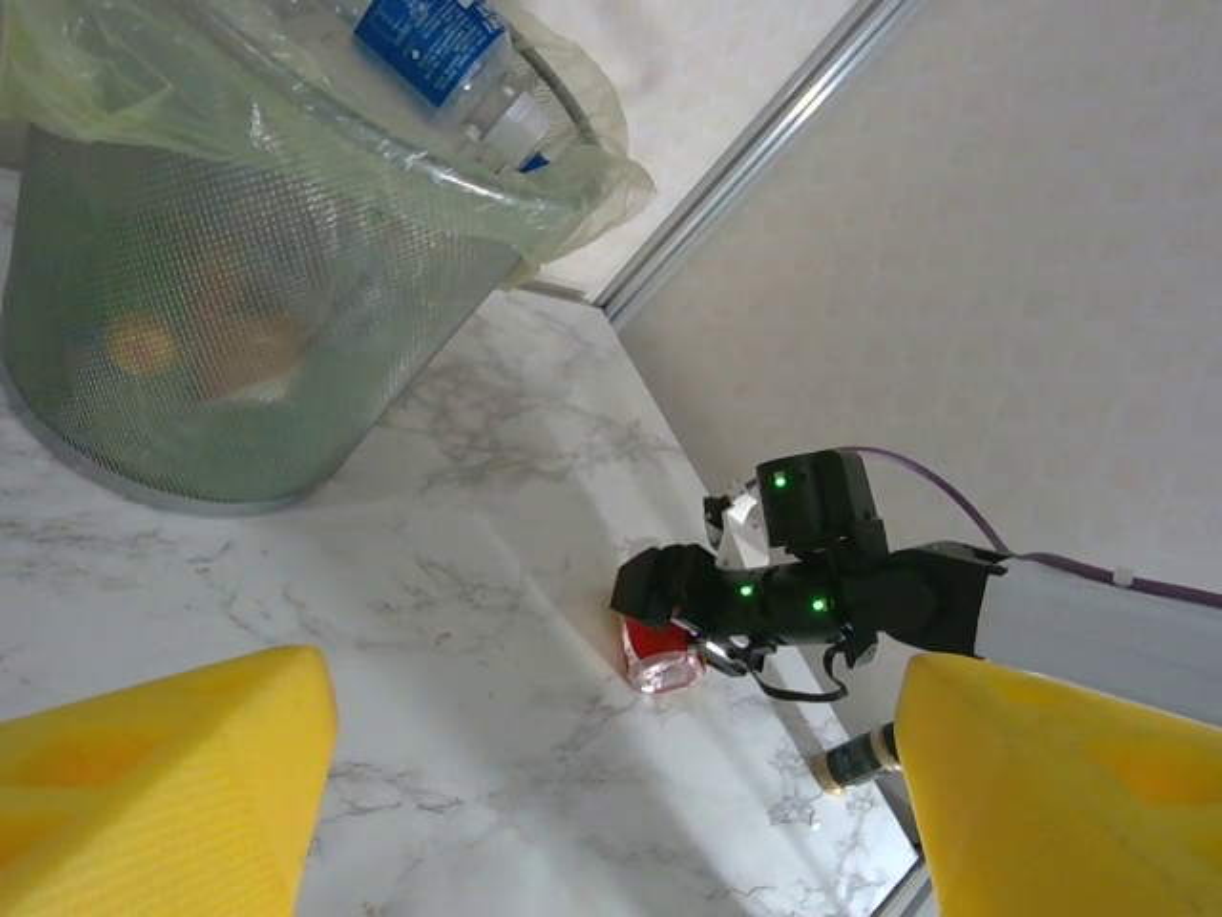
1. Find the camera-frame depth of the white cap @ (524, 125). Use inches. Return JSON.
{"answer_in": 13.9}
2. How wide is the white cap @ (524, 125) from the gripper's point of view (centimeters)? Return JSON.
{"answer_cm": 2.2}
